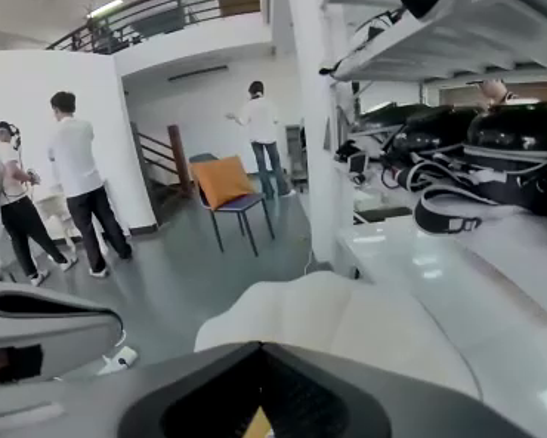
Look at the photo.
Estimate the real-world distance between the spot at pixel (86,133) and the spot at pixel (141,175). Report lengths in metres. 0.89 m.
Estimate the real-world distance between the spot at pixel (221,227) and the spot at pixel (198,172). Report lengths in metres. 0.92 m.
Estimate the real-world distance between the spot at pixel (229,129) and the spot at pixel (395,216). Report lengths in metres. 3.62 m.
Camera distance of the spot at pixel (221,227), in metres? 2.38 m.
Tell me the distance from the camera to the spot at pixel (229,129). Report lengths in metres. 4.12 m.
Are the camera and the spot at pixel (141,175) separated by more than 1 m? Yes.
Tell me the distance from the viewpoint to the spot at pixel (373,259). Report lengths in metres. 0.95 m.
